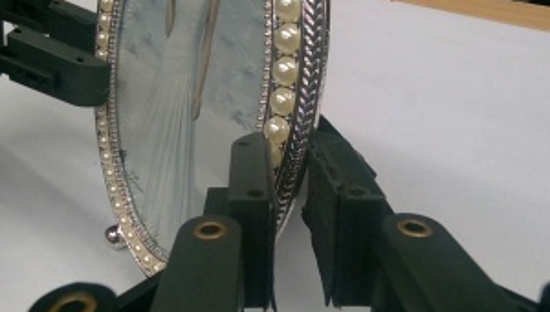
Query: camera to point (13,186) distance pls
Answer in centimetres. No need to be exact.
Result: Its depth is about 23 centimetres.
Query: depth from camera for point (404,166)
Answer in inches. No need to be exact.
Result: It's roughly 9 inches from the lens.
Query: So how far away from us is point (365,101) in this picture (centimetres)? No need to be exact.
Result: Point (365,101) sits about 27 centimetres away.
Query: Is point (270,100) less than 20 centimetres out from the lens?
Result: yes
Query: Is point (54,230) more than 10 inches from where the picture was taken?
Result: no
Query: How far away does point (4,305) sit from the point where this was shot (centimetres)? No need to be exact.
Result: It's roughly 18 centimetres from the lens.
